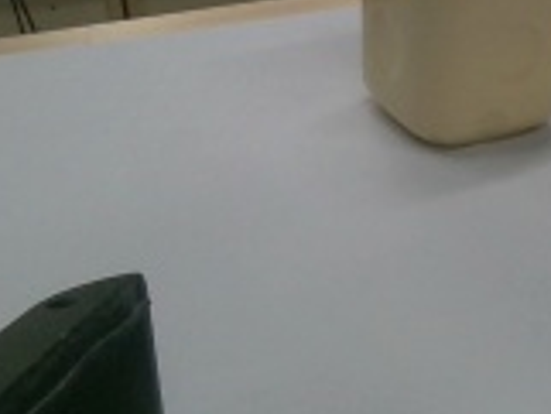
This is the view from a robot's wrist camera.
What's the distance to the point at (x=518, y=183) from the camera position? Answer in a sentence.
The z-distance from the camera to the point at (x=518, y=183) is 31.3 cm.

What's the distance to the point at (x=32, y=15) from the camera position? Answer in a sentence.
The z-distance from the camera to the point at (x=32, y=15) is 149.3 cm.

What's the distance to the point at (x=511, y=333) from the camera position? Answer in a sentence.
The z-distance from the camera to the point at (x=511, y=333) is 23.3 cm.

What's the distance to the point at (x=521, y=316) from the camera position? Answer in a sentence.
The z-distance from the camera to the point at (x=521, y=316) is 23.9 cm.

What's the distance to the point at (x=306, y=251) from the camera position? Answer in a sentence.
The z-distance from the camera to the point at (x=306, y=251) is 27.9 cm.

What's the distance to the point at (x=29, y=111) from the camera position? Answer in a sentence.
The z-distance from the camera to the point at (x=29, y=111) is 39.1 cm.

